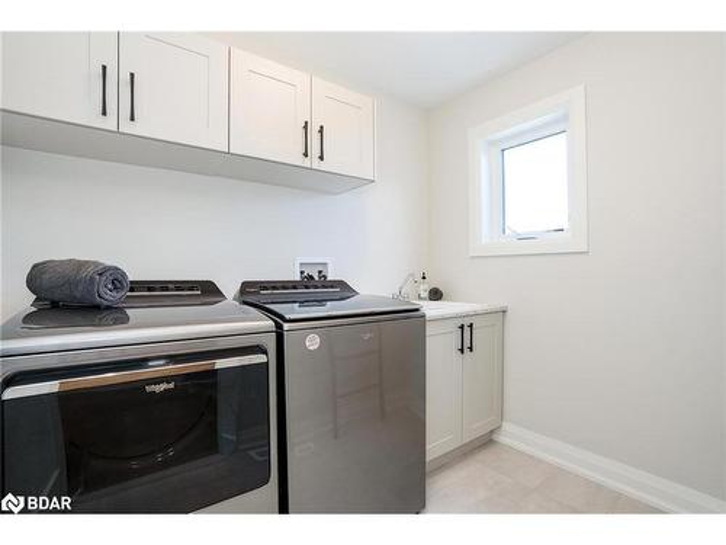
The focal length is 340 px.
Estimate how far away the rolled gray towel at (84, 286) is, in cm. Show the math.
Opposite edges: (25, 279), (129, 285)
True size ≈ 33.8 cm
Size in the image = sqrt((129 - 25)^2 + (285 - 279)^2) = 104 px
Distance = focal length * true size / size in the image = 340 * 33.8 / 104 = 110.5 cm
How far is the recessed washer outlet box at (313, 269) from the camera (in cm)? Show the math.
Opposite edges: (294, 267), (331, 269)
True size ≈ 22.8 cm
Size in the image = sqrt((331 - 294)^2 + (269 - 267)^2) = 37 px
Distance = focal length * true size / size in the image = 340 * 22.8 / 37 = 209.5 cm
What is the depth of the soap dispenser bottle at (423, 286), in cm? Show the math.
Opposite edges: (425, 272), (423, 300)
True size ≈ 20.9 cm
Size in the image = sqrt((425 - 423)^2 + (300 - 272)^2) = 28 px
Distance = focal length * true size / size in the image = 340 * 20.9 / 28 = 253.8 cm
